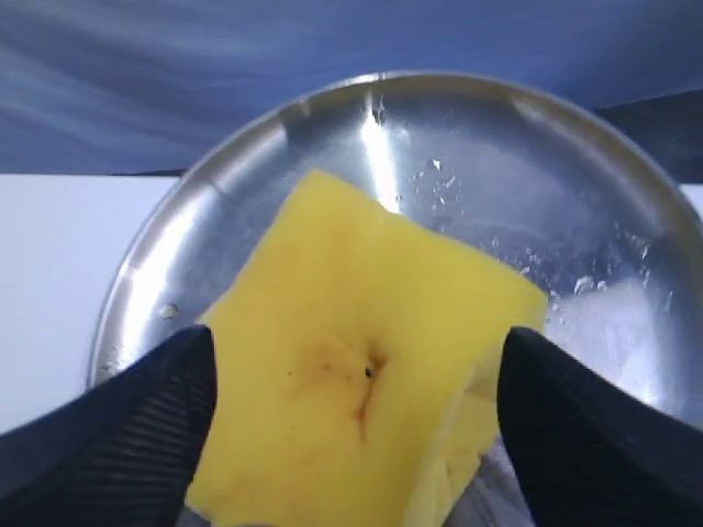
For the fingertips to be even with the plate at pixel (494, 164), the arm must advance 6.2 in.
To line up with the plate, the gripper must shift right.
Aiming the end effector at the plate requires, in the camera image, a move up.
